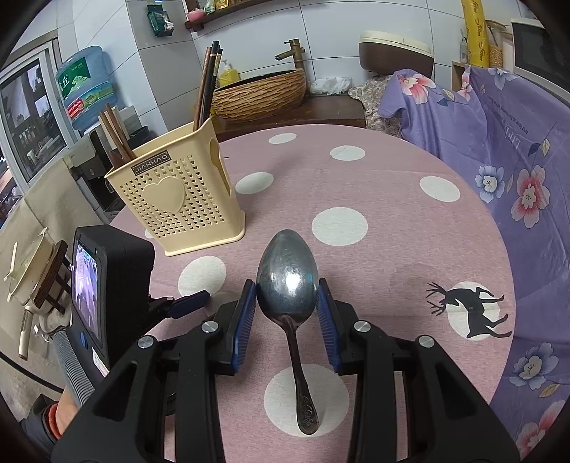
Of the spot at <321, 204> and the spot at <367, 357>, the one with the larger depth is the spot at <321, 204>.
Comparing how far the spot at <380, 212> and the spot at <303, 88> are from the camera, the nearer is the spot at <380, 212>.
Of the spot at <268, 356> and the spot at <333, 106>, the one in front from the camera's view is the spot at <268, 356>.
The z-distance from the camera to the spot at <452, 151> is 44.3 cm.
